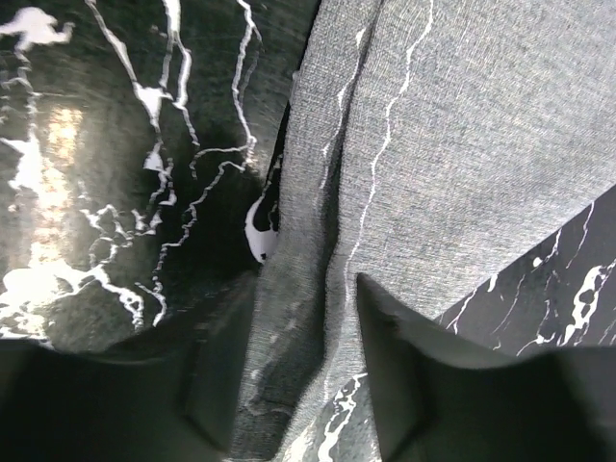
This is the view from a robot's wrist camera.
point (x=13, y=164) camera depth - 4 in
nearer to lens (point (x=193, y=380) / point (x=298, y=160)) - point (x=193, y=380)
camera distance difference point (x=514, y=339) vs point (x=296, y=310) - 3 in
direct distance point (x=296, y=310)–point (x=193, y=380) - 4 in
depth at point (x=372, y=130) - 6 in
